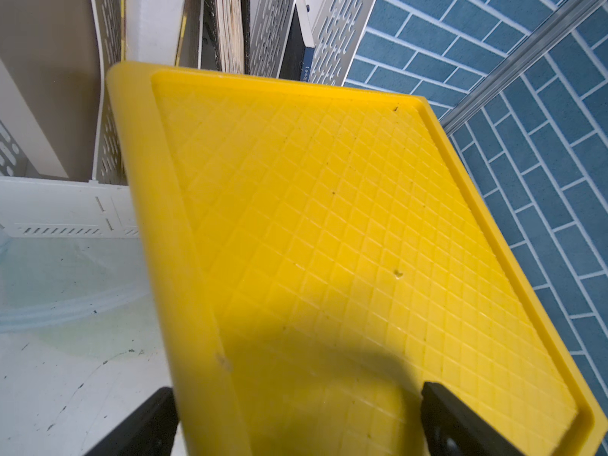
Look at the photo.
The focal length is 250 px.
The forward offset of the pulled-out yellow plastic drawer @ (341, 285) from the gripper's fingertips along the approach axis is 0.7 in.
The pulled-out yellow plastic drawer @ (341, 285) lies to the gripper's right.
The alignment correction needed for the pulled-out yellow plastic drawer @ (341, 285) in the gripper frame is 0.6 in right and 1.2 in up.
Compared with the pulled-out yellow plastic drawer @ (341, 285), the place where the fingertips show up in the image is lower.
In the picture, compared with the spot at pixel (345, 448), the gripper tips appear higher.
